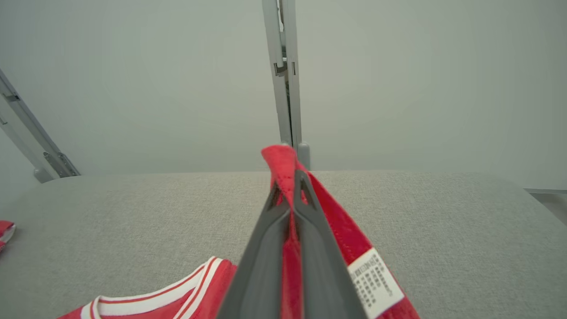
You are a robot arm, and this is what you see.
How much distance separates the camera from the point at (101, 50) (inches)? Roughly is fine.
26
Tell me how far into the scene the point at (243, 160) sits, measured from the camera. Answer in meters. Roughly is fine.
0.85
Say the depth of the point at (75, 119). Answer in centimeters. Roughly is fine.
81
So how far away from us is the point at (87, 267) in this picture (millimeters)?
298
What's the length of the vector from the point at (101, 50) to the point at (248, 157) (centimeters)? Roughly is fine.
57
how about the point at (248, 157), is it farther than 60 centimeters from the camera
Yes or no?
yes
